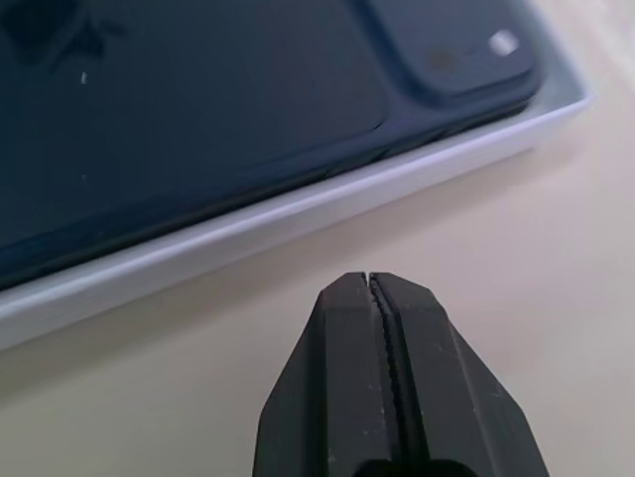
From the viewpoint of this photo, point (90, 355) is 10.2 centimeters away.
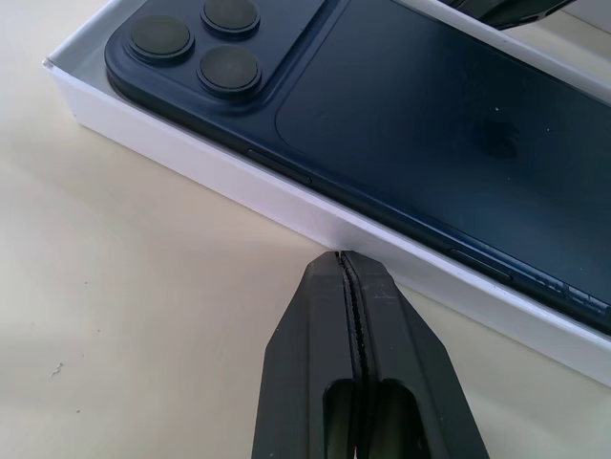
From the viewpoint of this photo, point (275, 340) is 6.5 centimeters away.
